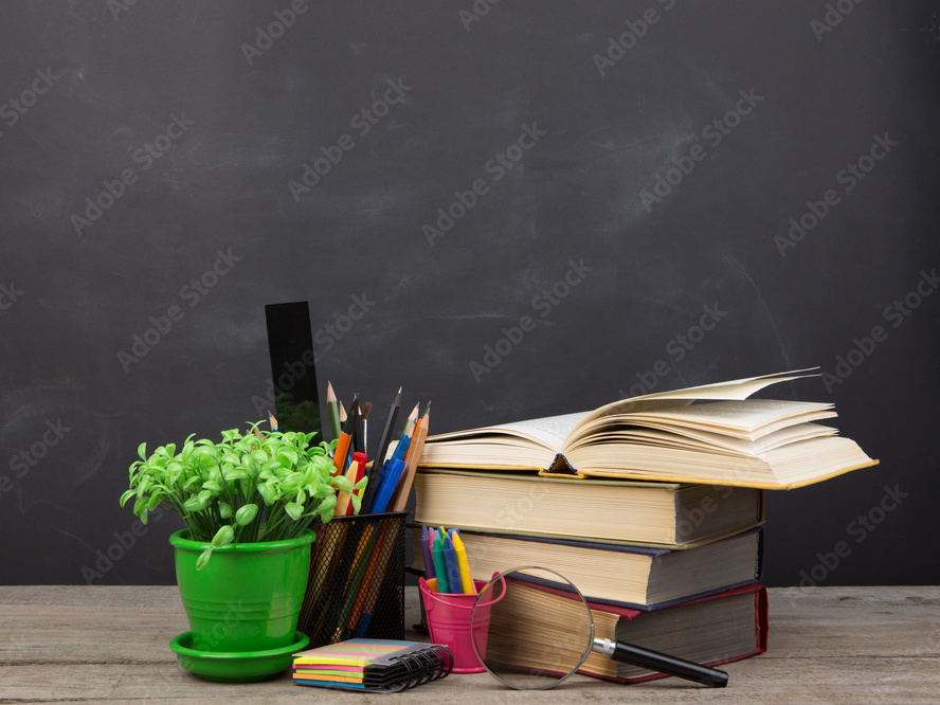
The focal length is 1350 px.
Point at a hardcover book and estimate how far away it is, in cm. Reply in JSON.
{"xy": [619, 566], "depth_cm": 80.1}
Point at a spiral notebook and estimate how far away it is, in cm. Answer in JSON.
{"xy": [372, 666], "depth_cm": 77.0}
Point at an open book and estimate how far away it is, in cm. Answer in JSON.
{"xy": [670, 440], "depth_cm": 79.4}
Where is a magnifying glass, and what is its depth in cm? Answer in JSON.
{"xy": [555, 635], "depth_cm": 80.5}
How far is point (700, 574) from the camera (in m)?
0.831
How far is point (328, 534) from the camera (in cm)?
84.4
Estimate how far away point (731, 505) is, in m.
0.853
